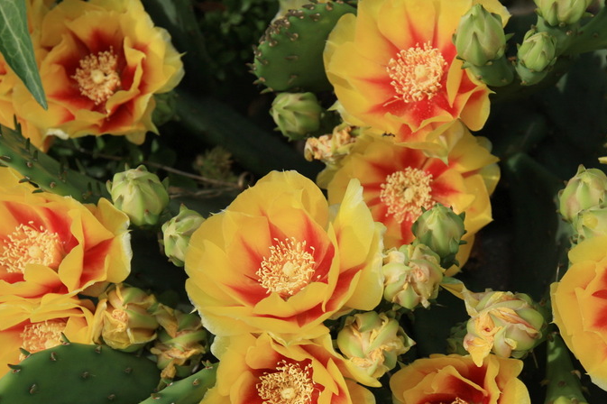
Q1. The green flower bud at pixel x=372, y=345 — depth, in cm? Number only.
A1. 49.2

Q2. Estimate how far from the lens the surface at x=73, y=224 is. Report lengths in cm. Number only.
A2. 53.1

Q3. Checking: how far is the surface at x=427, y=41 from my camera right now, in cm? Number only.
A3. 57.9

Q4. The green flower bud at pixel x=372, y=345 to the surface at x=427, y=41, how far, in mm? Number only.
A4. 164

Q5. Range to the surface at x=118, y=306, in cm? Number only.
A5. 52.8

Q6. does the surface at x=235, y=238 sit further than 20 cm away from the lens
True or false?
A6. True.

